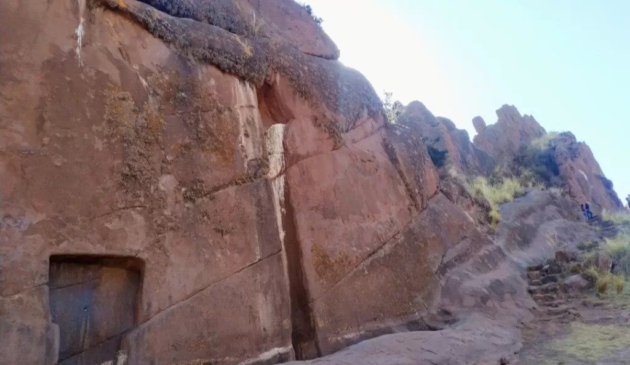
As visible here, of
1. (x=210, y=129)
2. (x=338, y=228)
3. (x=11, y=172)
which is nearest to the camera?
(x=11, y=172)

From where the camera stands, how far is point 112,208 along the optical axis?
445cm

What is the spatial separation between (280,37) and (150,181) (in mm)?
4062

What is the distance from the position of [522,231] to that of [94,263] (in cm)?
1076

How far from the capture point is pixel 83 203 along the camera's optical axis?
14.0 ft

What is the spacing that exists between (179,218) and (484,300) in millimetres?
5631

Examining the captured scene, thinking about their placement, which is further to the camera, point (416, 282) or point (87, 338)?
point (416, 282)

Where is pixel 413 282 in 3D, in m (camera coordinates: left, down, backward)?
(-1.60, 1.62, -7.25)

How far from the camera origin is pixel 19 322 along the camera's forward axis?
3.54 m

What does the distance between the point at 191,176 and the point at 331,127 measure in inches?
114

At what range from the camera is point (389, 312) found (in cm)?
662

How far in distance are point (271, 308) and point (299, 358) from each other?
0.82 metres

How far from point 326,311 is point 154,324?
230 cm

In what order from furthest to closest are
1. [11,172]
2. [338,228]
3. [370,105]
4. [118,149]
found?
[370,105]
[338,228]
[118,149]
[11,172]

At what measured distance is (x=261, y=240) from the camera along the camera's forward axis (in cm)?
555

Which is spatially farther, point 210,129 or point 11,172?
point 210,129

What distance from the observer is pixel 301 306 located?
5.83 metres

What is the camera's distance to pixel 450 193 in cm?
987

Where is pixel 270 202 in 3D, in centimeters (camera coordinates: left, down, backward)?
(58, 26, -588)

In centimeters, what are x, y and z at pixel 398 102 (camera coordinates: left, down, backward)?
(-287, -275, -1542)

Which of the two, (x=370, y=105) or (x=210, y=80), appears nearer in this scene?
(x=210, y=80)

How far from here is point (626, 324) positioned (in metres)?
7.22

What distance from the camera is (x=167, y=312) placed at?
4508mm
